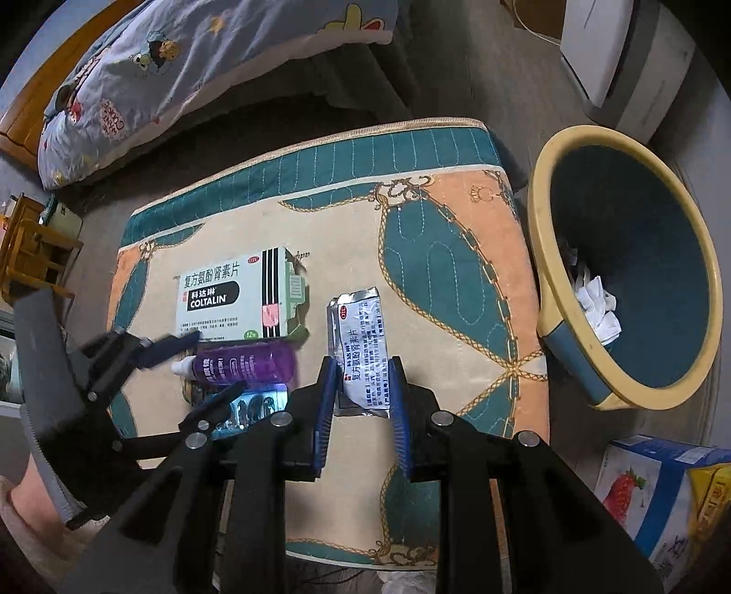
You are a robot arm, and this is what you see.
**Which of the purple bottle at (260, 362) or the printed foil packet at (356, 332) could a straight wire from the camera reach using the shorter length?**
The printed foil packet.

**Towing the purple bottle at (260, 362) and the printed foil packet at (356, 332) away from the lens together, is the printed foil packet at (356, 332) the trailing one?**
Yes.

